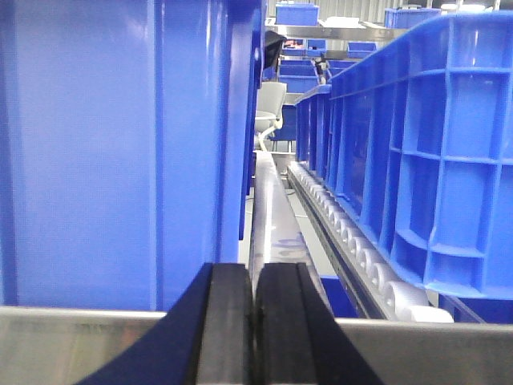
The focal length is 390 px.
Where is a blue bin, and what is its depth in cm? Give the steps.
Location: (421, 160)
Edge pixels: (419, 25), (419, 286)
Span in the image = 286 - 25 = 261 px
Actual span ≈ 16.3 cm
Distance from the camera = focal length × actual span / span in the image = 390 × 16.3 / 261 = 24.4 cm
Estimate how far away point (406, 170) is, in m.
0.269
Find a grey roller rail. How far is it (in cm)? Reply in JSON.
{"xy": [276, 237], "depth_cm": 35.8}
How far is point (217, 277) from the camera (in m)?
0.100
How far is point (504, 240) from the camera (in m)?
0.241
